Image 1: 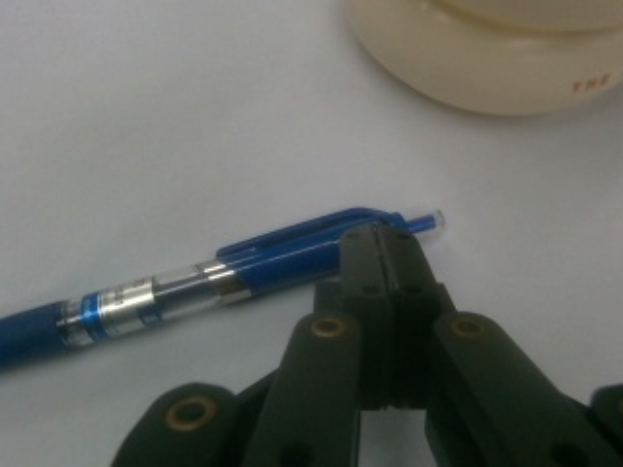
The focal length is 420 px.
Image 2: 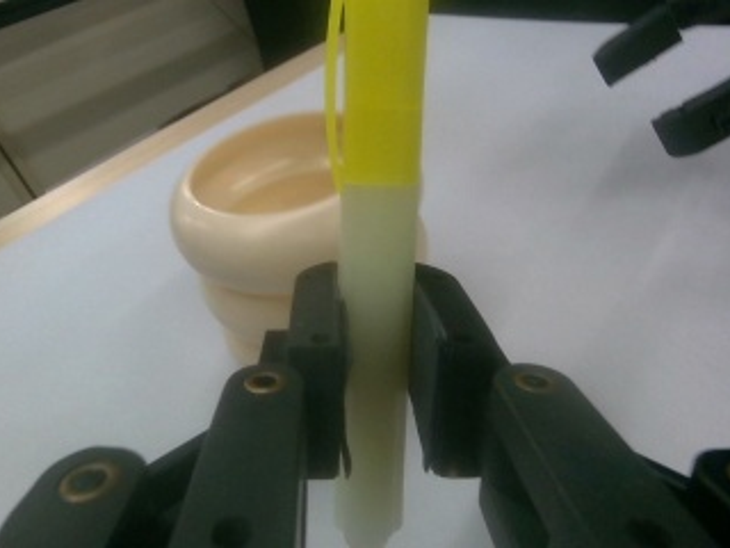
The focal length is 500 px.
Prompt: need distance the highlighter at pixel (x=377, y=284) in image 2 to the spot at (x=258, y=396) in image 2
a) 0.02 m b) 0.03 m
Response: b

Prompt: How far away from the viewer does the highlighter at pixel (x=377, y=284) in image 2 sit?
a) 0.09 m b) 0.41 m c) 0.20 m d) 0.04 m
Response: a

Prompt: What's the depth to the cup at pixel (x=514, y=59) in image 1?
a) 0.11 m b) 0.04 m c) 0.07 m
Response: a

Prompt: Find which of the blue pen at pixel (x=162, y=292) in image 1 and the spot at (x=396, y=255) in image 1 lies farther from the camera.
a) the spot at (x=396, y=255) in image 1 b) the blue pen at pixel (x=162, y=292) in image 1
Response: b

